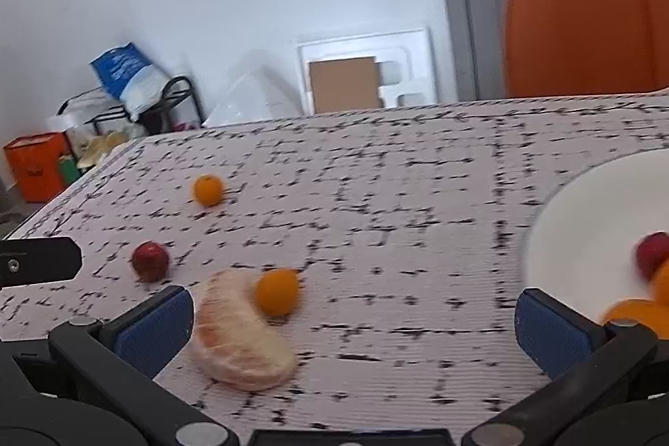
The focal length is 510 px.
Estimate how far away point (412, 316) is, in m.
0.24
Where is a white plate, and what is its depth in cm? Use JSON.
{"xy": [607, 211], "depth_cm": 24.2}
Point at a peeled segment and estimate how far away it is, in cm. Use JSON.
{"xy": [243, 343], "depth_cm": 22.5}
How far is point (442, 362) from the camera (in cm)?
21.1
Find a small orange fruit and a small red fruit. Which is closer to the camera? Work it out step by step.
Small orange fruit: at (278, 292), depth ≈ 25.5 cm
Small red fruit: at (655, 252), depth ≈ 20.6 cm
Compare the depths: 20.6 < 25.5
Closer: small red fruit
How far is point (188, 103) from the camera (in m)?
1.94
